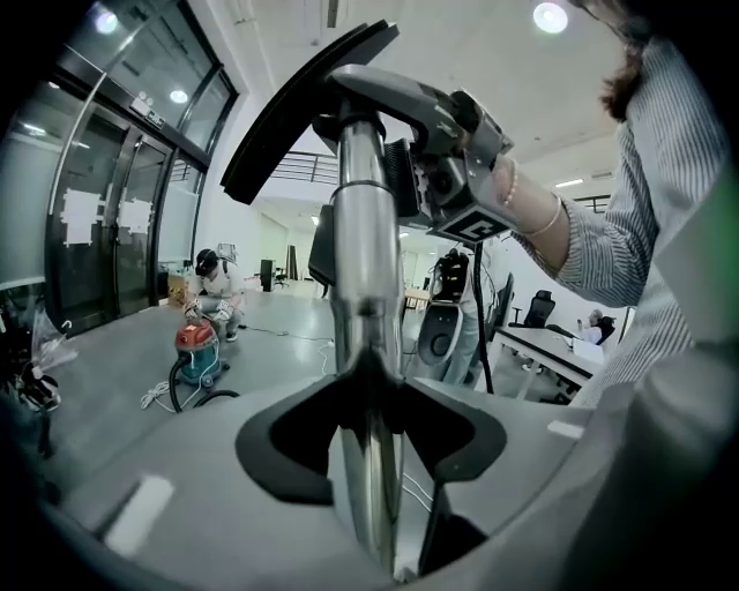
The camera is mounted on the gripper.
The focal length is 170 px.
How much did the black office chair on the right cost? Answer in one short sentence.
I can't tell what the chair cost from a photo.
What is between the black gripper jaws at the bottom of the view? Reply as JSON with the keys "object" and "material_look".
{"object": "tube", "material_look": "shiny metal"}
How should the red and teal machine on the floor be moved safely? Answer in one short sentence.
Gather its hose and cord first so they don't snag, then move it slowly while keeping it upright.
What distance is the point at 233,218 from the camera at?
11.1 ft
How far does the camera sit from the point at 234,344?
5.1 ft
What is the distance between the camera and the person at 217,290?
4.7 ft
